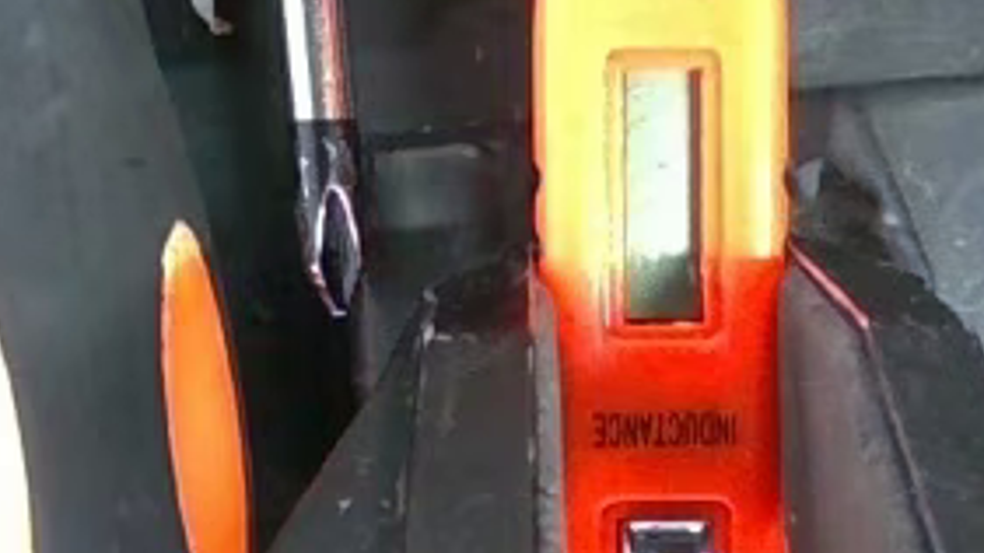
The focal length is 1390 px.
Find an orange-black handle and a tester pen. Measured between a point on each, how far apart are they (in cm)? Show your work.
Orange-black handle: at (61, 428), depth: about 9.4 cm
Tester pen: at (660, 75), depth: about 9.0 cm
Gap in the image plane: about 4.7 cm
Depth gap = 9.4 - 9.0 = 0.4 cm
Straight-line distance = sqrt(gap in the image plane^2 + depth gap^2) = sqrt(4.7^2 + 0.4^2) = 4.7 cm
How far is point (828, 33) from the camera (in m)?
0.117
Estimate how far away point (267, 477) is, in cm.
11.0
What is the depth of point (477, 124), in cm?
11.4
